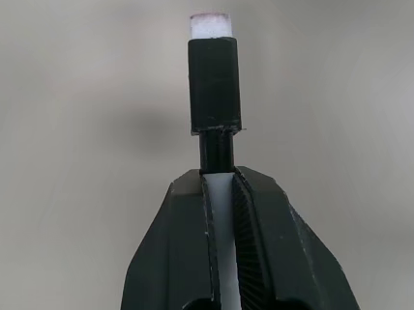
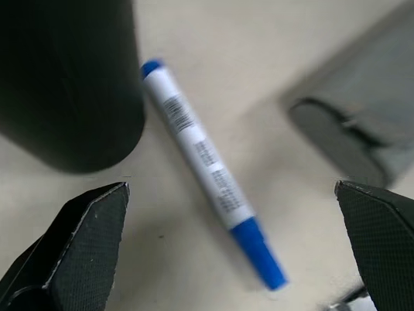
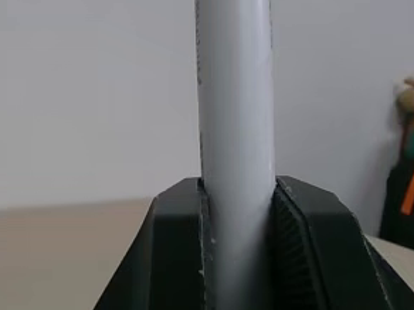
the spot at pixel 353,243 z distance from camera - 2.8 inches
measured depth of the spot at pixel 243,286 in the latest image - 3.5 inches
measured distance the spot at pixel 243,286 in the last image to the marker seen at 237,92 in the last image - 1.2 inches
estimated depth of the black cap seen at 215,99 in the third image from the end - 3.6 inches
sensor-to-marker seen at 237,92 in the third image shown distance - 3.6 inches
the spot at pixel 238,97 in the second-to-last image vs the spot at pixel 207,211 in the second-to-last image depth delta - 1.1 inches
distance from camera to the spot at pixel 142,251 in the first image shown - 2.7 inches
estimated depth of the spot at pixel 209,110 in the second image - 6.6 inches
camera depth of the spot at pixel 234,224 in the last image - 3.5 inches
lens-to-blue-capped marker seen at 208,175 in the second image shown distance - 5.8 inches
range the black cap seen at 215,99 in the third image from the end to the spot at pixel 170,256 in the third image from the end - 1.7 inches
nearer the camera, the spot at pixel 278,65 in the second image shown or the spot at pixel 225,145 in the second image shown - The spot at pixel 225,145 in the second image shown
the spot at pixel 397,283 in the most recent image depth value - 2.7 inches
